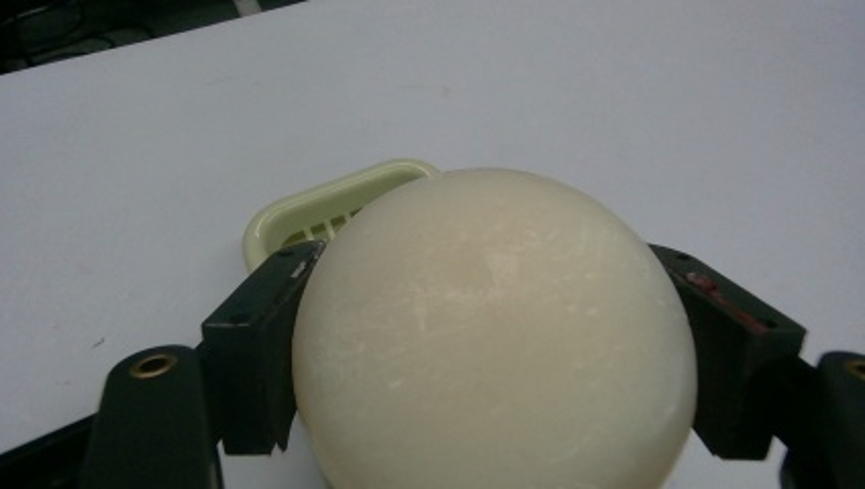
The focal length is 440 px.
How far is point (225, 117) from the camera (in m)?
0.24
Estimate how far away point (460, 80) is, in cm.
26.4
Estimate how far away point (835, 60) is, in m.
0.29
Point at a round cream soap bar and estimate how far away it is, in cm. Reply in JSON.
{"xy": [494, 365], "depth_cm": 6.3}
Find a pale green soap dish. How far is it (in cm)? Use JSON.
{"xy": [304, 216], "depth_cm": 17.6}
